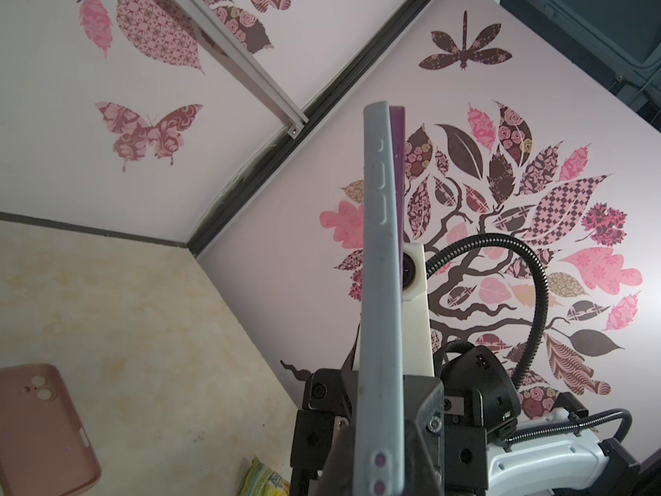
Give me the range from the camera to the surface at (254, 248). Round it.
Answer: It's roughly 93 centimeters from the lens.
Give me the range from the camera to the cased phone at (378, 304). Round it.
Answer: It's roughly 9 centimeters from the lens.
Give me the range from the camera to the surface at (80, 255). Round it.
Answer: It's roughly 63 centimeters from the lens.
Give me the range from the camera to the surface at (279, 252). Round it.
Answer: It's roughly 90 centimeters from the lens.
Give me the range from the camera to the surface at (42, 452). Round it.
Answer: It's roughly 39 centimeters from the lens.
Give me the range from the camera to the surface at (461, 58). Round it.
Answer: It's roughly 79 centimeters from the lens.
